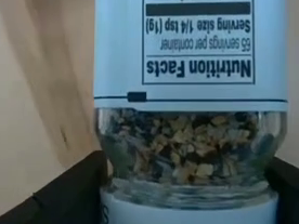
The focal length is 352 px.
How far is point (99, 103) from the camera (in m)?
0.076
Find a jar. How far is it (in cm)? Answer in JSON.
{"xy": [191, 5], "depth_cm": 7.2}
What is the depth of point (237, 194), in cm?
7.5
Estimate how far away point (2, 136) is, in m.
0.122
